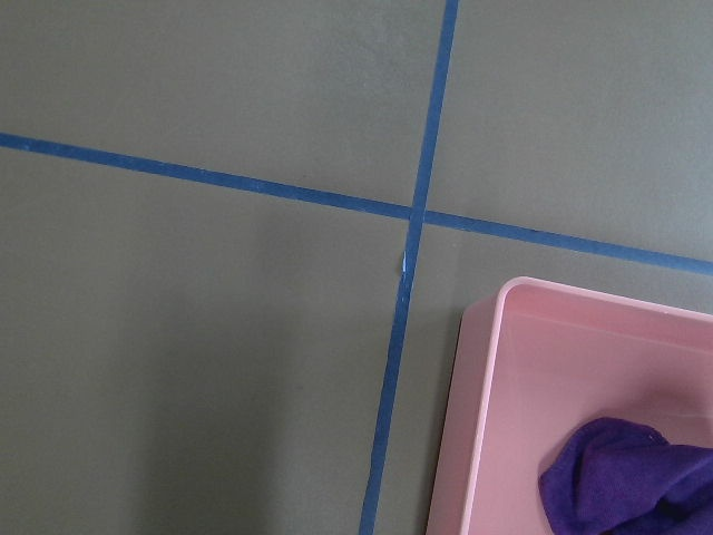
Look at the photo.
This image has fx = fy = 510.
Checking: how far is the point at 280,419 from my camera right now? ~36.8cm.
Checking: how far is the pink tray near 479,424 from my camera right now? ~27.5cm.
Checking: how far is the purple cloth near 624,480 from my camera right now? ~33.6cm.
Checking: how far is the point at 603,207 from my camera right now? ~40.0cm.
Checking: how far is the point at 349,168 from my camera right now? ~39.2cm.
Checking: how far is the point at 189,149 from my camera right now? ~38.6cm.
